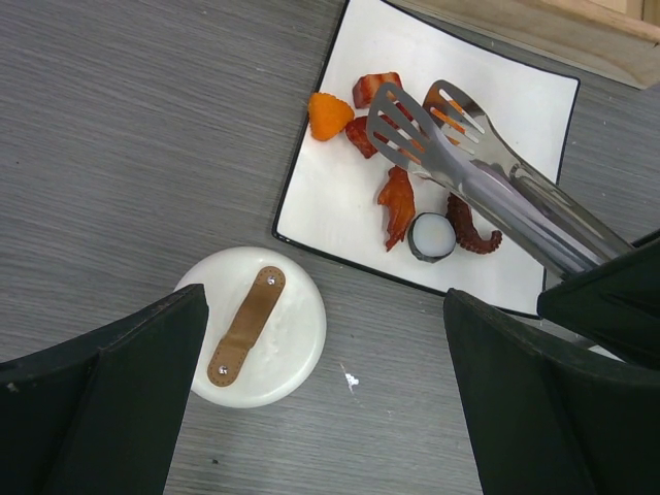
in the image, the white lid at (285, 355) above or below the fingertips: below
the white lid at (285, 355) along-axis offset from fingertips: 0.032 meters
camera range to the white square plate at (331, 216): 0.292 meters
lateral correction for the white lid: left
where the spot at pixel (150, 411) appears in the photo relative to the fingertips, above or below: below
